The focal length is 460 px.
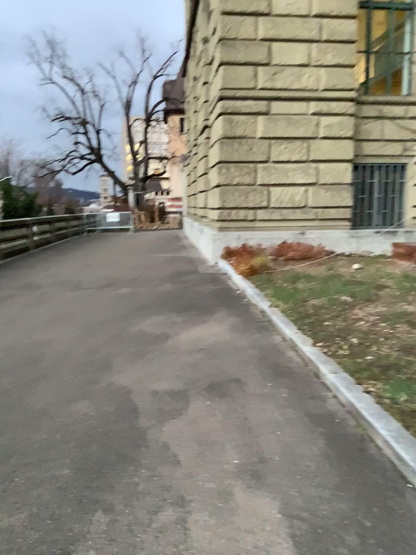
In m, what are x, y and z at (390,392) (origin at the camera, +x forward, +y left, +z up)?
(3.10, -1.24, -0.82)

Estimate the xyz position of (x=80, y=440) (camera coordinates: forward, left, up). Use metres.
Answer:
(2.76, 0.76, -1.01)

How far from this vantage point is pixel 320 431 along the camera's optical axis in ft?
9.32

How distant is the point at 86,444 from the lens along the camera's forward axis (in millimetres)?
2709

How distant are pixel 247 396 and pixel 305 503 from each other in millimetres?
1162

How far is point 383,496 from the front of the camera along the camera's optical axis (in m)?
2.23

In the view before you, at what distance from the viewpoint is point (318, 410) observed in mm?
3119

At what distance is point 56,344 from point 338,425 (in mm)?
2819

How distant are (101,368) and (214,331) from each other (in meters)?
1.35

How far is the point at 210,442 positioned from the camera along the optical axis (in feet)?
8.93

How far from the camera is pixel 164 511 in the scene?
2.15m

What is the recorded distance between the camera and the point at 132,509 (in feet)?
7.11

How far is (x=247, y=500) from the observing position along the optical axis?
221cm

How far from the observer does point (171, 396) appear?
10.9 ft

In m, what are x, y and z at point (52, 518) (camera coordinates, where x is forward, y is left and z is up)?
(2.11, 0.71, -1.14)

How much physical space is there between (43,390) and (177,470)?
1.50 meters
